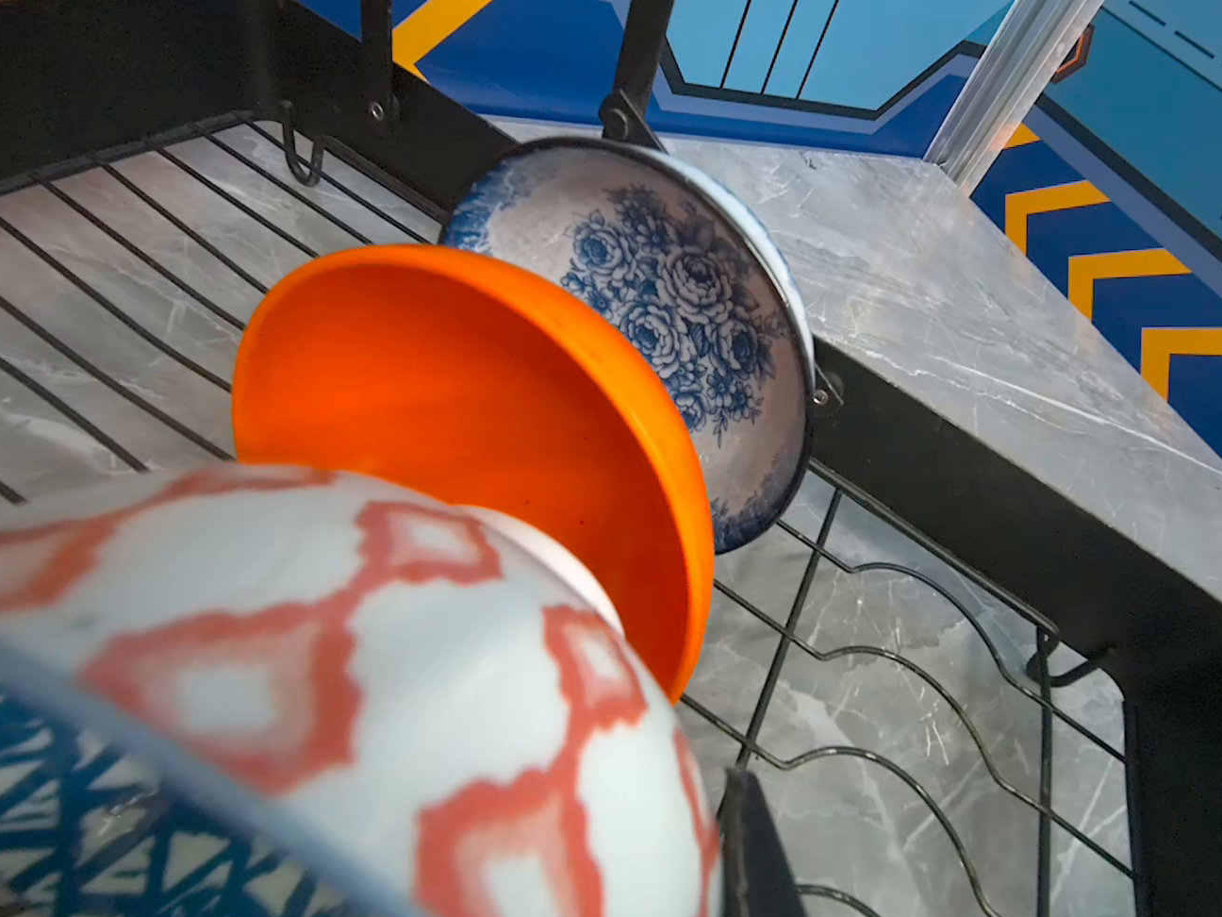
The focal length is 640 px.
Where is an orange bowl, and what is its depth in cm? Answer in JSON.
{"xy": [427, 372], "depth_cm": 14.1}
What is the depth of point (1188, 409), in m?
0.491
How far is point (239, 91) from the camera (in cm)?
25.0
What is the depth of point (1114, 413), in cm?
40.4
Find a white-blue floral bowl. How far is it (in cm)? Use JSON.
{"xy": [602, 214], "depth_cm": 19.6}
